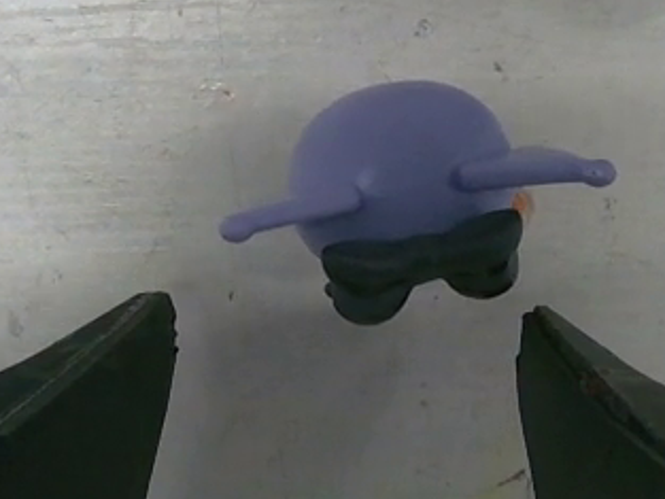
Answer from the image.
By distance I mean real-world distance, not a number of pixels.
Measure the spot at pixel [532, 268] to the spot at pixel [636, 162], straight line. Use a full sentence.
The actual distance between the spot at pixel [532, 268] and the spot at pixel [636, 162] is close to 3cm.
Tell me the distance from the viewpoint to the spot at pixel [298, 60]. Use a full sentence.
The distance from the camera to the spot at pixel [298, 60] comes out to 17cm.
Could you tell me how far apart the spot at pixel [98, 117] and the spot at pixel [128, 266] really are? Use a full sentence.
The Euclidean distance from the spot at pixel [98, 117] to the spot at pixel [128, 266] measures 3cm.
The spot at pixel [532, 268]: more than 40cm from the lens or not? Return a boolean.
False
